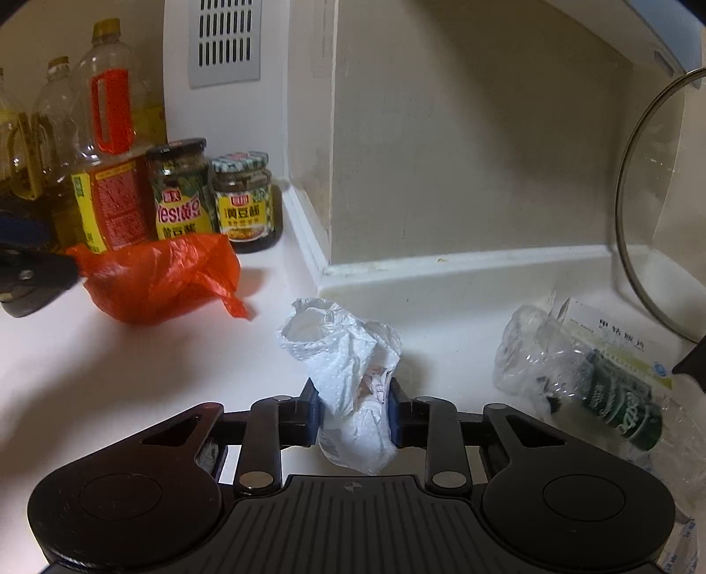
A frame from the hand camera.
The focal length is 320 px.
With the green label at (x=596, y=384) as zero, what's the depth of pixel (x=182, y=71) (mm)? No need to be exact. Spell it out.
One hundred twenty-nine millimetres.
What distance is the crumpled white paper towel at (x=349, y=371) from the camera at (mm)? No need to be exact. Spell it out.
One hundred eighteen millimetres.
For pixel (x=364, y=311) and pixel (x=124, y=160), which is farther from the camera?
Pixel (x=124, y=160).
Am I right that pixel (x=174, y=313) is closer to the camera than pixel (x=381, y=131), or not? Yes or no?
No.
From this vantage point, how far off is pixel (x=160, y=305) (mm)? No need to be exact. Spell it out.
Two hundred thirty-three millimetres.
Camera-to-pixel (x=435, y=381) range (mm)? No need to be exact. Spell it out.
Two hundred six millimetres.
